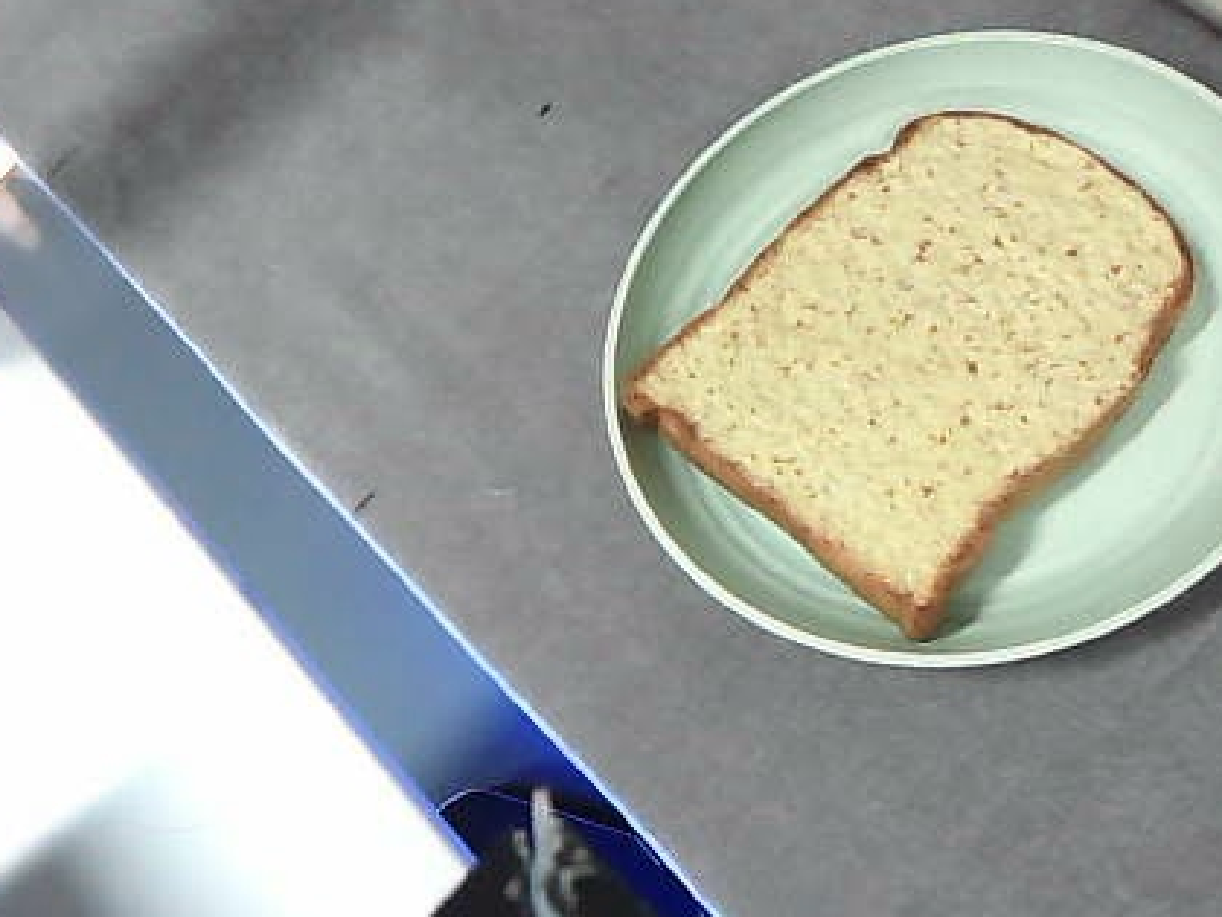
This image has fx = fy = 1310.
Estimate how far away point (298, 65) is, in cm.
51.9
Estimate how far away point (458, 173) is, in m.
0.48
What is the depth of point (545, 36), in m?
0.48
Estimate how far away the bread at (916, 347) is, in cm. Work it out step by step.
Real span ≈ 14.0 cm
Opposite edges: (773, 516), (1083, 153)
Span in pixels = √((1083 − 773)² + (516 − 153)²) = 477 px
Depth = focal length × real span / span in pixels = 1310 × 14.0 / 477 = 38.4 cm
